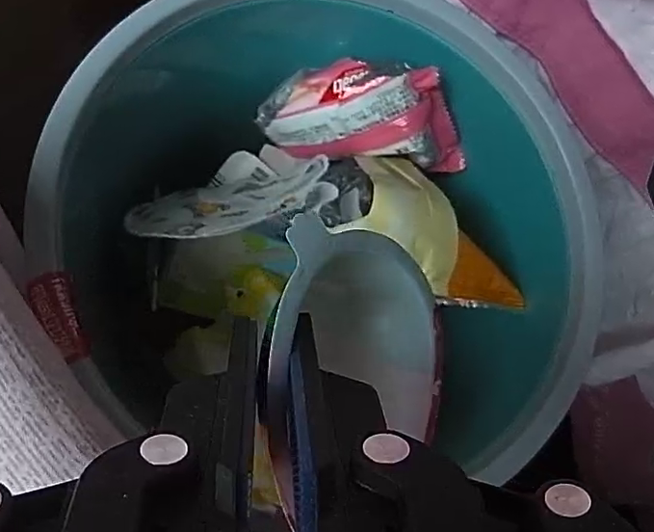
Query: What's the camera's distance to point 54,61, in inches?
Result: 26.8 inches
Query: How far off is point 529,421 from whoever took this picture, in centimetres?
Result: 21.8 centimetres
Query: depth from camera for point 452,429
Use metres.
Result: 0.258 metres
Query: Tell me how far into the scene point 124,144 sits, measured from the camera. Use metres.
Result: 0.240 metres
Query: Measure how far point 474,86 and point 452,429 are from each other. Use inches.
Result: 6.3 inches
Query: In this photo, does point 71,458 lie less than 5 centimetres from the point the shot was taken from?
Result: no
